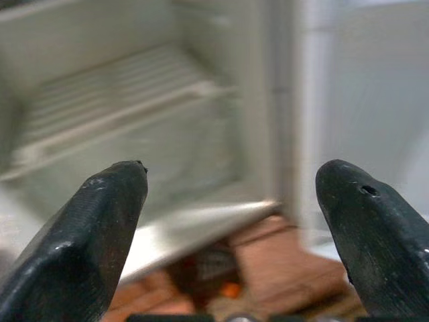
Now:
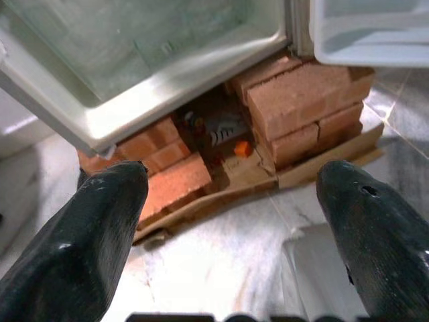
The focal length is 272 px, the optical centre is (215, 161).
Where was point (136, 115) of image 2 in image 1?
[127, 269]
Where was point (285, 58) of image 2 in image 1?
[277, 217]
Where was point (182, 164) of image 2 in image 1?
[167, 308]
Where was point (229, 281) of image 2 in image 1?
out of view
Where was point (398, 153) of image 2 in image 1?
hidden
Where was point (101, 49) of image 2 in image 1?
hidden
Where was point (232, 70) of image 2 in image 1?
[225, 229]
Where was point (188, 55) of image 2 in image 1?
[185, 207]
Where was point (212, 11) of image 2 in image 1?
[210, 173]
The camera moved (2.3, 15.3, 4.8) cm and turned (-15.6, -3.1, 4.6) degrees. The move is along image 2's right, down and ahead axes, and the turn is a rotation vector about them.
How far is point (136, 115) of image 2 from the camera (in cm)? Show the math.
In image 1: (127, 269)
Lens distortion: small
With the camera's turn undone = (127, 269) rotated by (15.6, 3.1, -4.6) degrees = (154, 194)
Parallax in y = 194 - 115 = 79 px
Pixels from centre = 194 - 161 = 33 px
Depth = (focal length * move down - pixels from centre * move ahead) / parallax = (272 * 15.3 - 33 * 4.8) / 79 = (4161.6 - 158.4) / 79 = 4003.2 / 79 = 50.7 cm
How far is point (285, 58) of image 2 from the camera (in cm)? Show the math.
In image 1: (277, 217)
Lens distortion: small
With the camera's turn undone = (277, 217) rotated by (15.6, 3.1, -4.6) degrees = (293, 137)
Parallax in y = 137 - 58 = 79 px
Pixels from centre = 137 - 161 = -24 px
Depth = (focal length * move down - pixels from centre * move ahead) / parallax = (272 * 15.3 - (-24) * 4.8) / 79 = (4161.6 - (-115.2)) / 79 = 4276.8 / 79 = 54.1 cm
